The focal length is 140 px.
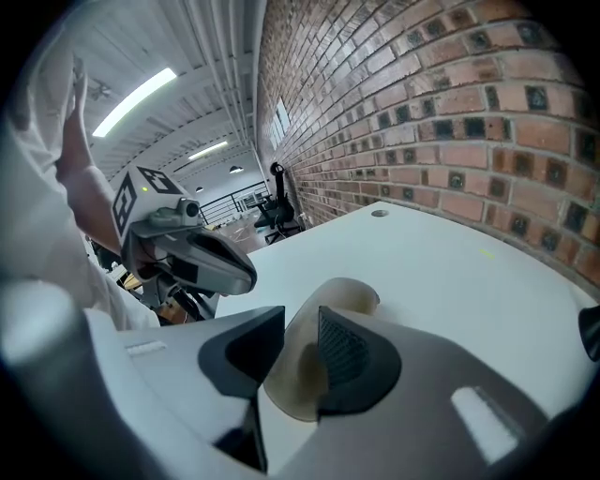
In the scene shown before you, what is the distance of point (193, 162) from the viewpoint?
3.51 meters

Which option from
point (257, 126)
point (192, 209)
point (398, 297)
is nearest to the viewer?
point (192, 209)

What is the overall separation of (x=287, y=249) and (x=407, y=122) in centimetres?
50.1

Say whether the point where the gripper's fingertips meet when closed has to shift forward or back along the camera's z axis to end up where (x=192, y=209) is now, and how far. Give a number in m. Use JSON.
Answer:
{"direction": "forward", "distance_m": 0.048}

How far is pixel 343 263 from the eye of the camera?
0.932 ft

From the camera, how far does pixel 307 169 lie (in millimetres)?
1132

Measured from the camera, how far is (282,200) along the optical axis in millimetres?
1964

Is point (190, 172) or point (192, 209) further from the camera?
point (190, 172)

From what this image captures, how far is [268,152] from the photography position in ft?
8.70

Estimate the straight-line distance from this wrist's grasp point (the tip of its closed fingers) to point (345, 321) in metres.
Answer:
0.04

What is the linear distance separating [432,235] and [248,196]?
166.22 inches

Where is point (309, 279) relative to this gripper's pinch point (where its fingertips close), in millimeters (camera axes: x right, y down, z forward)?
(24, 29, 166)

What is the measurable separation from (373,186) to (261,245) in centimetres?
209.9

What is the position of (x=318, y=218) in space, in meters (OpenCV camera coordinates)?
(0.174, -0.198, 1.415)

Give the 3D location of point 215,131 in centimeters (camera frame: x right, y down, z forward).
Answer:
(-242.1, -301.3, 307.4)

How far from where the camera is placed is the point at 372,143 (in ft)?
1.41

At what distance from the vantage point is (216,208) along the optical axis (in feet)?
12.90

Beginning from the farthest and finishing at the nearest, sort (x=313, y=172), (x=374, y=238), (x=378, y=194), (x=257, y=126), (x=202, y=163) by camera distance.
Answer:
1. (x=202, y=163)
2. (x=257, y=126)
3. (x=313, y=172)
4. (x=378, y=194)
5. (x=374, y=238)

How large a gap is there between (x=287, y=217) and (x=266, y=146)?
183.7 cm

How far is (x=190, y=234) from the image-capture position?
0.14 metres

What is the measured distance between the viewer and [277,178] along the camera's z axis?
1824mm

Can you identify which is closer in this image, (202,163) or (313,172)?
(313,172)

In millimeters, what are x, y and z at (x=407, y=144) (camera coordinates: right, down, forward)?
(306, -270, 307)

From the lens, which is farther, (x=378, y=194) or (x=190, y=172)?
(x=190, y=172)

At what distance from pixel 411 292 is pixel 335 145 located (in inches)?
28.89

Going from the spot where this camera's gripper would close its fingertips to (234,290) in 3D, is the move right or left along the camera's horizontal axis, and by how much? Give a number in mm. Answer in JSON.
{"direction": "left", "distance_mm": 57}

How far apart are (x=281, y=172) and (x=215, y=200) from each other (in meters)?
3.30
